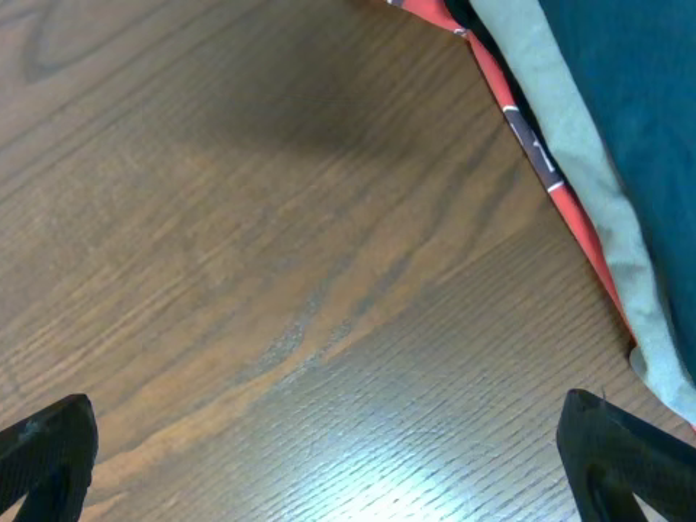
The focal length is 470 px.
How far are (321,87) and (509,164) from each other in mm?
113

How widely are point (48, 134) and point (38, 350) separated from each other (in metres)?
0.135

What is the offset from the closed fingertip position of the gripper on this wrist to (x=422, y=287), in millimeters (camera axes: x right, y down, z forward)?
(45, -20, 161)

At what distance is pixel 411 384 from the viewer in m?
0.254

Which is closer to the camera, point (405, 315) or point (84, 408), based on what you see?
point (84, 408)

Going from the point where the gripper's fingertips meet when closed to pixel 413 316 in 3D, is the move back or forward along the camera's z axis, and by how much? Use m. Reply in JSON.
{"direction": "forward", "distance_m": 0.161}

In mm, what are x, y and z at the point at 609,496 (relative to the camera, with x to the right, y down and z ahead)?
(44, 40, 82)

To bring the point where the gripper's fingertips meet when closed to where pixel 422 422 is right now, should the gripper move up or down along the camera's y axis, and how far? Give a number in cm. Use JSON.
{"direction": "down", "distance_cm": 5.1}

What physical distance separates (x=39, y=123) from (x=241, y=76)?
13.5cm

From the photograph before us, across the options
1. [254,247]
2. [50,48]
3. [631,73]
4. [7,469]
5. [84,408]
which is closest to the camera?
[7,469]

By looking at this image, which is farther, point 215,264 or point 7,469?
point 215,264

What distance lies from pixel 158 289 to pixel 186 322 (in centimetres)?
2.6

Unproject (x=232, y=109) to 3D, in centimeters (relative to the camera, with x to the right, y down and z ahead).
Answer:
(-6.8, -8.9, 27.3)

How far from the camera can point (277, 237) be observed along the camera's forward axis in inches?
10.48

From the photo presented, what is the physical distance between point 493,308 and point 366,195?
0.299 ft

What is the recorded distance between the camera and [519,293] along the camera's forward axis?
0.251 meters

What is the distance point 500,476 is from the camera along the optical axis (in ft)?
0.810

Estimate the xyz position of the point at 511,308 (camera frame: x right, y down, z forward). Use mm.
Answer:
(85, 25, 251)

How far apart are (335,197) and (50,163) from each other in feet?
0.600

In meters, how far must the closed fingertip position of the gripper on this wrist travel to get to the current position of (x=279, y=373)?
0.173

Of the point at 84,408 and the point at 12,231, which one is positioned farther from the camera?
the point at 12,231

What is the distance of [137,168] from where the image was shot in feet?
0.910

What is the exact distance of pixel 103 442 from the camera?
27.1cm

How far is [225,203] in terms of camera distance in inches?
10.65

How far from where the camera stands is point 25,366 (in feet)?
0.914

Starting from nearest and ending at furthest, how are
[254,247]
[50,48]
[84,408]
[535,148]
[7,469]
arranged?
[7,469] < [84,408] < [535,148] < [254,247] < [50,48]

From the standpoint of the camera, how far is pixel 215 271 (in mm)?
269
